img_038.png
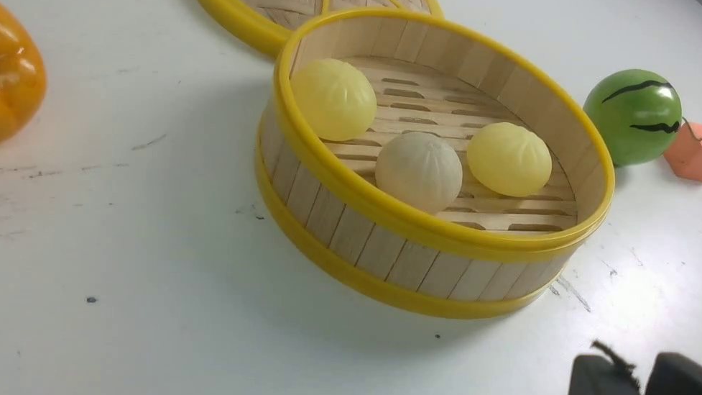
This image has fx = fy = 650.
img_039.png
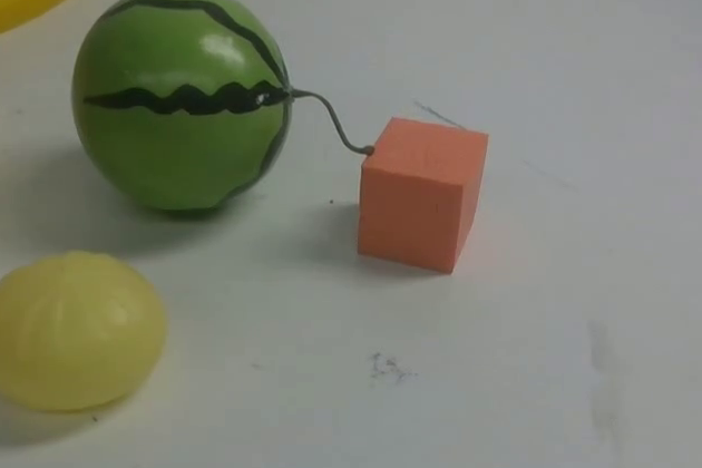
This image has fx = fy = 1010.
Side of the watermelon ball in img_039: left.
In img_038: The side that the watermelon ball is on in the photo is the right.
